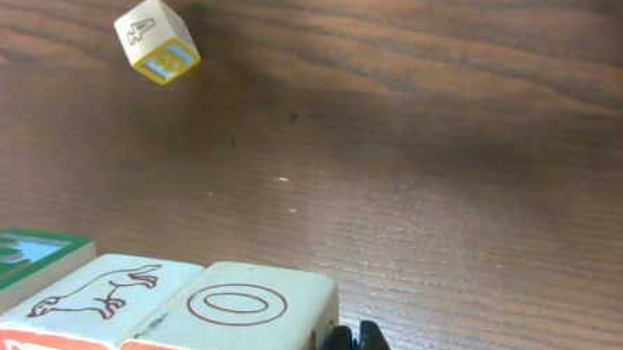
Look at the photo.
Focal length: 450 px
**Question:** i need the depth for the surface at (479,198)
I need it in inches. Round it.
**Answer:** 8 inches

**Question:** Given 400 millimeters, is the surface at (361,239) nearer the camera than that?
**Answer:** yep

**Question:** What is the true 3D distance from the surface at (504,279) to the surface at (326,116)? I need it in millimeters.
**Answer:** 122 millimeters

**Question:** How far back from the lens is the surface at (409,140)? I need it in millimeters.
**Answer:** 228 millimeters

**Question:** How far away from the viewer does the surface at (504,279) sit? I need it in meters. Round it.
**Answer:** 0.20 meters

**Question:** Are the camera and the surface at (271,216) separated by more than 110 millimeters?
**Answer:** yep

